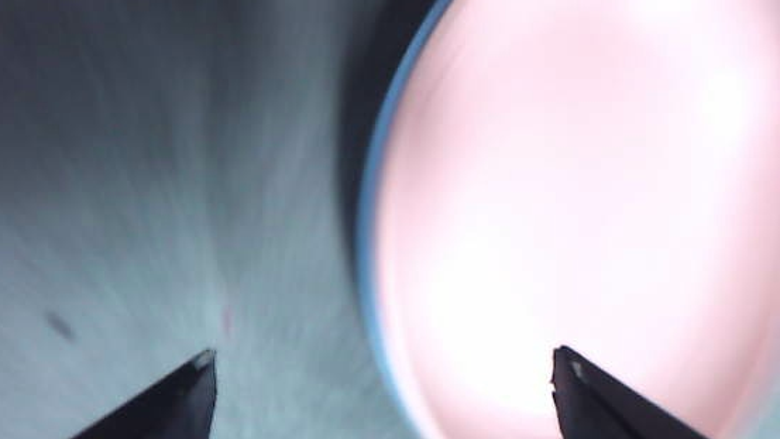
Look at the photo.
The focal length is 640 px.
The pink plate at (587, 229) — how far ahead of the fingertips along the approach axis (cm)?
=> Approx. 10.7 centimetres.
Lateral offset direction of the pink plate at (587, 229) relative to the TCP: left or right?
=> Right.
